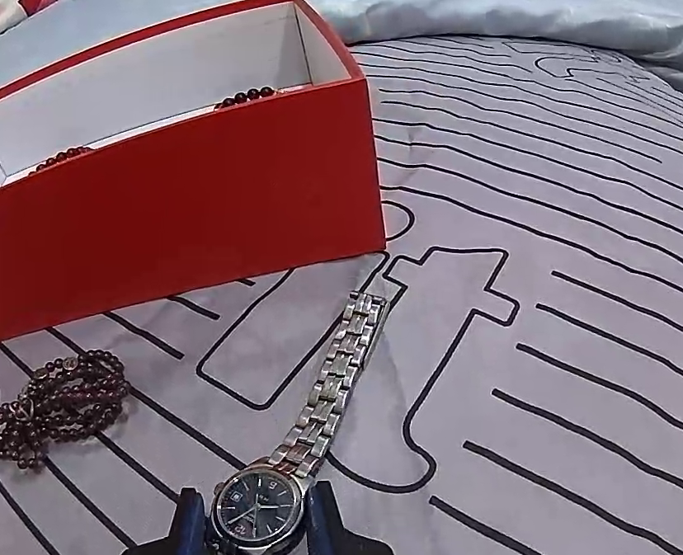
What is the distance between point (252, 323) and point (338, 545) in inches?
3.71

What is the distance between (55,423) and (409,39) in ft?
1.143

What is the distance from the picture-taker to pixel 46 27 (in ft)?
1.892

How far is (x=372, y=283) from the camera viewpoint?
175mm

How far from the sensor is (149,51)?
10.95 inches

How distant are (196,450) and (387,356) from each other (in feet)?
0.206

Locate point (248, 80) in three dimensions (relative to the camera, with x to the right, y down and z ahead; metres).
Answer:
(-0.053, -0.127, 0.305)

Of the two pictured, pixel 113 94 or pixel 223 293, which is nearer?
pixel 223 293

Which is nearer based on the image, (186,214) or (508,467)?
(508,467)

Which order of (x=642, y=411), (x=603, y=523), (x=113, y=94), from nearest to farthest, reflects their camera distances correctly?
(x=603, y=523), (x=642, y=411), (x=113, y=94)

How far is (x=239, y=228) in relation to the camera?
0.168 m

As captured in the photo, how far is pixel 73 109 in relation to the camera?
0.944ft

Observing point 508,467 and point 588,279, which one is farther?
point 588,279

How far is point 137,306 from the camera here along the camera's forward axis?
18.0 centimetres

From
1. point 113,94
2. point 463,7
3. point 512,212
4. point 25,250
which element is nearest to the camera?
point 25,250

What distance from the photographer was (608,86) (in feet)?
0.944

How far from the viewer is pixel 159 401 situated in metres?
0.149

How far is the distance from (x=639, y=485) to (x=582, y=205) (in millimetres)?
119

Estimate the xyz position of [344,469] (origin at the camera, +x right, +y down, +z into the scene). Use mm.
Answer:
(2, 50, 128)

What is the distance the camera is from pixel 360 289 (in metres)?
0.174

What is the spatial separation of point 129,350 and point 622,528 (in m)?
0.164

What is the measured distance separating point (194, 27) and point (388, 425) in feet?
0.844

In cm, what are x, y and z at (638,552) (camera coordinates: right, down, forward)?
(7.9, 6.3, 10.0)
